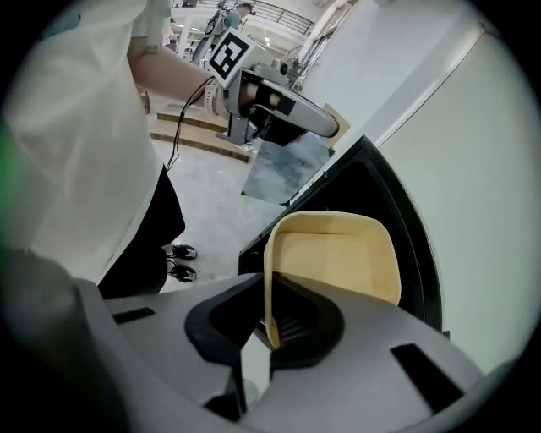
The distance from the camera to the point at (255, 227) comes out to 117 cm.
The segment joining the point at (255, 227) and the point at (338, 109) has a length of 131 cm.
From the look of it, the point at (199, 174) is 120 cm from the camera.
